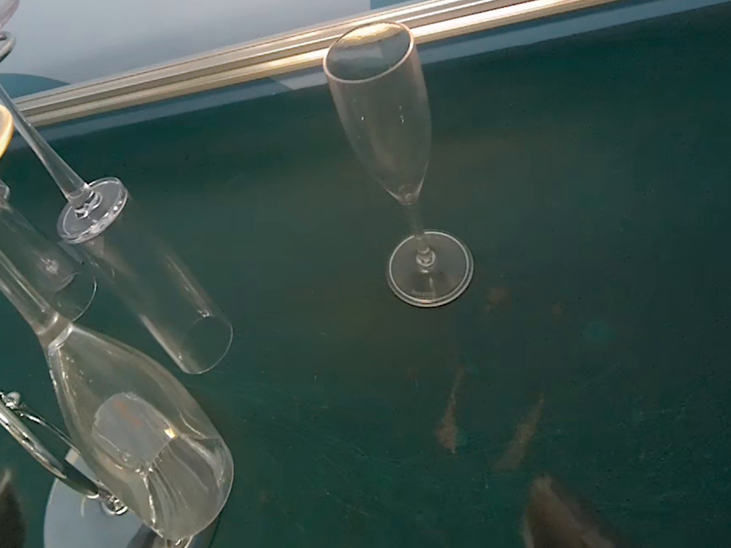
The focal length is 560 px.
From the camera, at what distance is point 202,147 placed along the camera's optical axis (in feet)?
2.105

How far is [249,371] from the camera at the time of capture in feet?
1.550

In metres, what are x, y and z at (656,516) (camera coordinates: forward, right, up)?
(0.370, 0.154, -0.120)

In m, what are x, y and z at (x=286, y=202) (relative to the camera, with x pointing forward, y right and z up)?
(0.562, -0.082, 0.070)

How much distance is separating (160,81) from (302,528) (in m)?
0.468

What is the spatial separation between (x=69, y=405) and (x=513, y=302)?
0.322 metres

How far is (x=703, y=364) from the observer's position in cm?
40.6

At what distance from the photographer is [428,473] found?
40.5 centimetres

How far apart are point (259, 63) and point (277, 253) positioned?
214mm

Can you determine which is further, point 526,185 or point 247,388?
point 526,185

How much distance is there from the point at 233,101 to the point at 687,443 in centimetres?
53.5

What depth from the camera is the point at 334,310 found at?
0.485 metres

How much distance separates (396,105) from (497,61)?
1.025 feet

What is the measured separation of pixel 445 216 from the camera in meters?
0.510

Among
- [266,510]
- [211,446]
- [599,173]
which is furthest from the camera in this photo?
[599,173]

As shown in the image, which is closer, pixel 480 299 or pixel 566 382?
pixel 566 382

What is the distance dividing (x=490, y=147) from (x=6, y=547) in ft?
1.640

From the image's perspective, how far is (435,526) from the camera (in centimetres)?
38.9

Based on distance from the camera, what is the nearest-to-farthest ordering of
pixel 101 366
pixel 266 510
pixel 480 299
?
pixel 101 366
pixel 266 510
pixel 480 299

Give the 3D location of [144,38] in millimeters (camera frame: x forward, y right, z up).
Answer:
(617, -265, 265)

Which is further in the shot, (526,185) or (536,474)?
(526,185)

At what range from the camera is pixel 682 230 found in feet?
1.492

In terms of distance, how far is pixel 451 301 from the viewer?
466 millimetres
